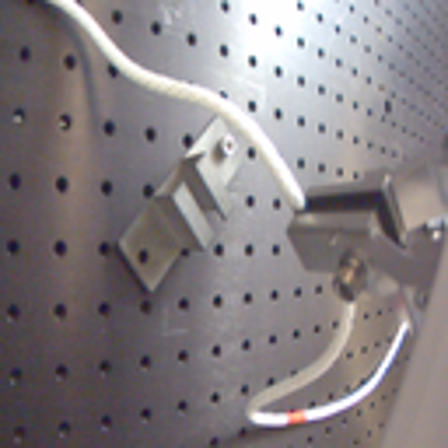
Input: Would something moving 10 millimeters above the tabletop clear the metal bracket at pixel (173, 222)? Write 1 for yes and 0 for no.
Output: 0
